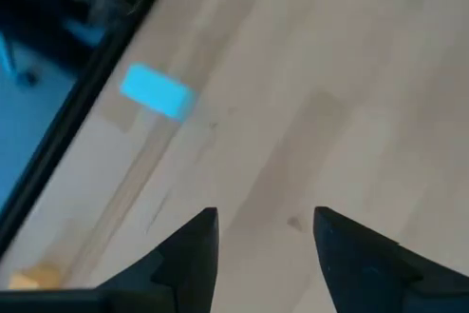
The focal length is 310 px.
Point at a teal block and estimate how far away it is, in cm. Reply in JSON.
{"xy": [149, 87], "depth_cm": 29.0}
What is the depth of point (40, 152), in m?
0.320
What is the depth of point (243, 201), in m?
0.303
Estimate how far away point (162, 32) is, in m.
0.322
